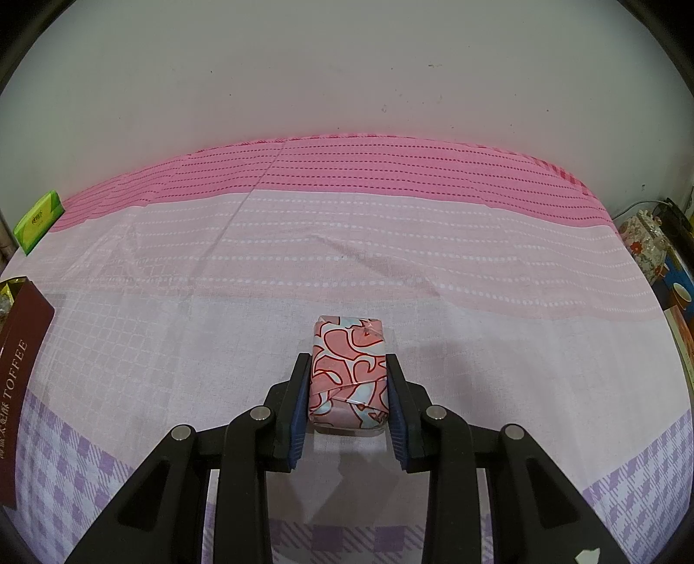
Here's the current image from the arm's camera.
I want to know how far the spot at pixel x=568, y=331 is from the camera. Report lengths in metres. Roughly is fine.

approx. 0.14 metres

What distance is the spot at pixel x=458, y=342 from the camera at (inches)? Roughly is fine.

approx. 6 inches

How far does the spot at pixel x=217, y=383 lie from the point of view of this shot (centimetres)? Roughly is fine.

approx. 12 centimetres

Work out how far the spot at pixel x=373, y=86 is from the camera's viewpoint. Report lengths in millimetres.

approx. 275 millimetres

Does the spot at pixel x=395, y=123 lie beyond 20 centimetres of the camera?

yes

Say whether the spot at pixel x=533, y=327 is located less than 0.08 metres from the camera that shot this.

no

